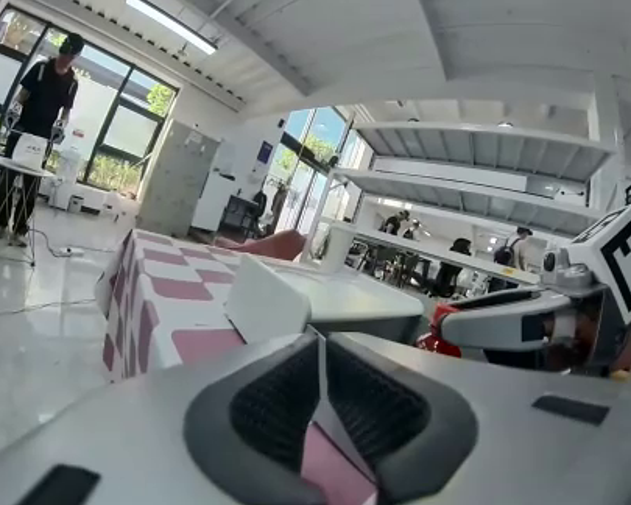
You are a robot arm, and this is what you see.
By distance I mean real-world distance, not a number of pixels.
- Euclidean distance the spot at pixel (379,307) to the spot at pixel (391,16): 246.0 cm.
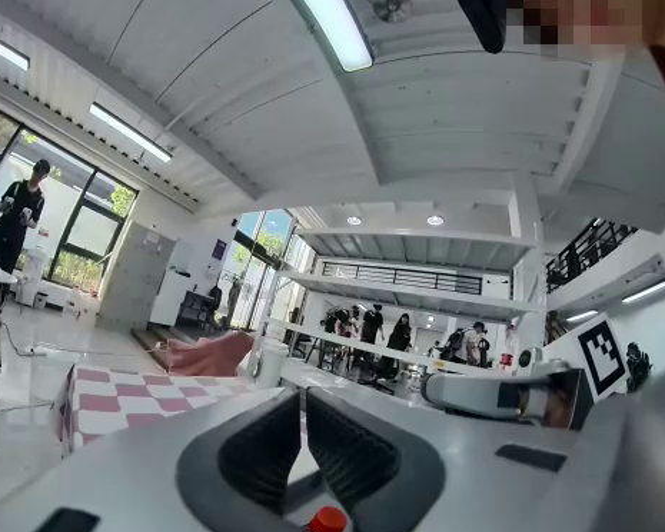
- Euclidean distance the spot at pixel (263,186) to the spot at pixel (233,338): 247.2 cm.
